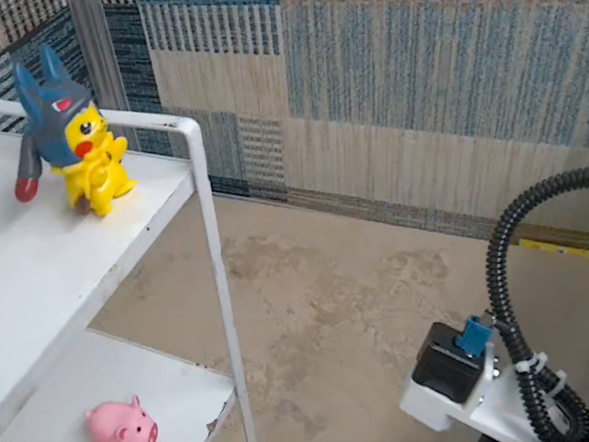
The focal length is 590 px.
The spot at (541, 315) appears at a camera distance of 67.7 centimeters.
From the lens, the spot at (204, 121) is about 91.1 centimeters away.
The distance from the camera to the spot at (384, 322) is 68.0 centimeters.
